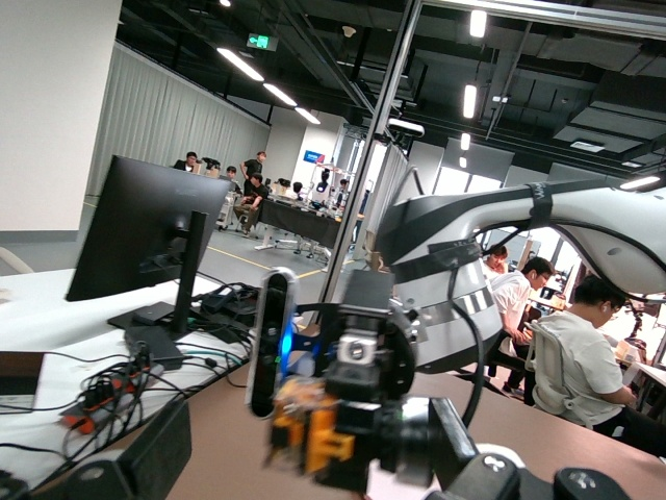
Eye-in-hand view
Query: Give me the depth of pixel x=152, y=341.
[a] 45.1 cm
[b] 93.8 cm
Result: [b]
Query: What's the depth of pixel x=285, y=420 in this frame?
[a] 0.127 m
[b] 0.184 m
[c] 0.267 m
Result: [b]
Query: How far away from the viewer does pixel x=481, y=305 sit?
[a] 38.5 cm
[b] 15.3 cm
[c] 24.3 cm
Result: [a]
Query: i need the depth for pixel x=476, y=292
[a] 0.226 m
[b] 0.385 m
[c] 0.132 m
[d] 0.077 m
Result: [b]
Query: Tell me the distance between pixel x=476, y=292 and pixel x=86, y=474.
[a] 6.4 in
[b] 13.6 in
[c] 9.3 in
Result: [b]
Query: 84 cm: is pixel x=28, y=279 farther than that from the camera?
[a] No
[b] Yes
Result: [b]
